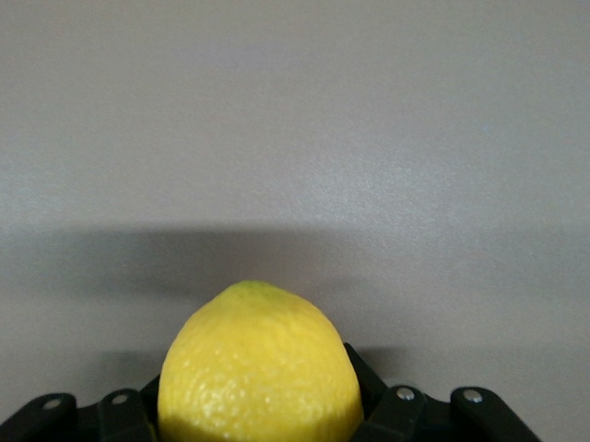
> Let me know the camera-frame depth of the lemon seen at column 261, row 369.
It's 4.0 inches away.
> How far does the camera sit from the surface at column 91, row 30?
Maybe 6.1 inches.
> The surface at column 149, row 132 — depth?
The camera is 6.1 inches from the surface at column 149, row 132.
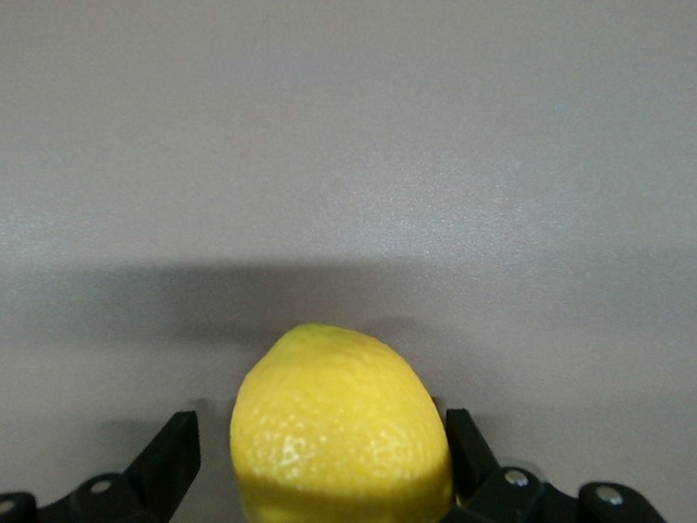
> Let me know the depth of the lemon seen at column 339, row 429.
It's 4.2 inches away.
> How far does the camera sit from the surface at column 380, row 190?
Maybe 6.1 inches.
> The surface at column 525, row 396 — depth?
The camera is 6.0 inches from the surface at column 525, row 396.
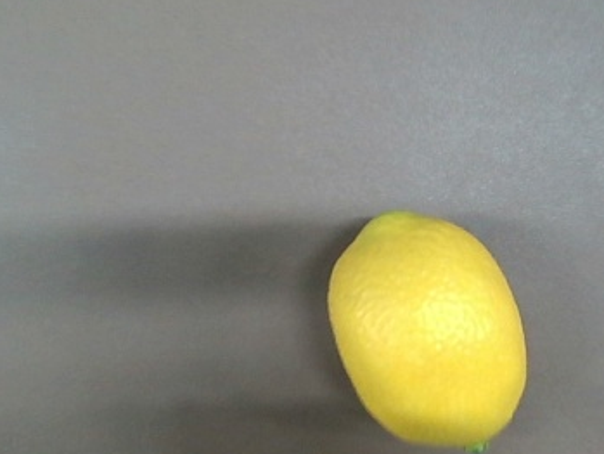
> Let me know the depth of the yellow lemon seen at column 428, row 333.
It's 8.1 inches away.
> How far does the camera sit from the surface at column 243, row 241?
Maybe 10.6 inches.
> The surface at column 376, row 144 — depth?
The camera is 10.2 inches from the surface at column 376, row 144.
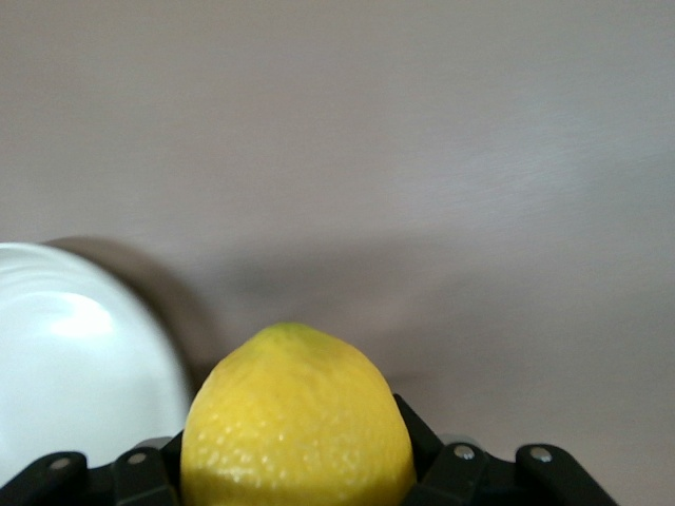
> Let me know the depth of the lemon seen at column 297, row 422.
It's 4.0 inches away.
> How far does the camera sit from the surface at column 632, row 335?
Maybe 7.5 inches.
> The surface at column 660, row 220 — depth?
The camera is 7.3 inches from the surface at column 660, row 220.
